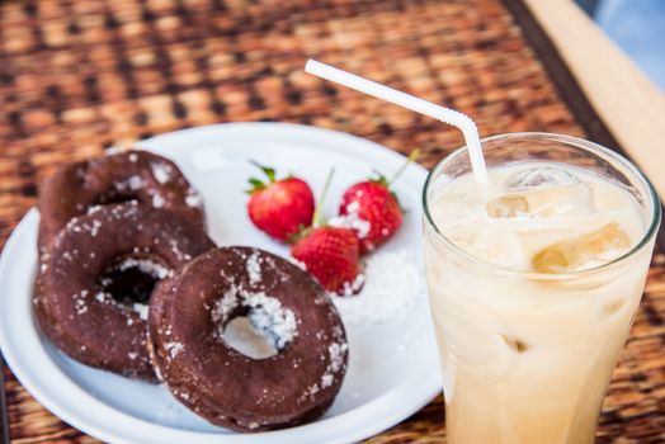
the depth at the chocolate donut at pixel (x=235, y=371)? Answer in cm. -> 56.7cm, roughly.
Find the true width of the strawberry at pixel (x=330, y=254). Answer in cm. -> roughly 2.5cm
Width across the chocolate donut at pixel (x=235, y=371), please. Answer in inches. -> 3.1in wide.
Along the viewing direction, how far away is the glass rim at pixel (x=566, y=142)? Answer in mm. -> Estimated at 538mm.
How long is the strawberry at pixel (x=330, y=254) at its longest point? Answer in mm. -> Roughly 51mm.
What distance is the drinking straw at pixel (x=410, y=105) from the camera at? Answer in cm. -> Roughly 52.0cm from the viewpoint.
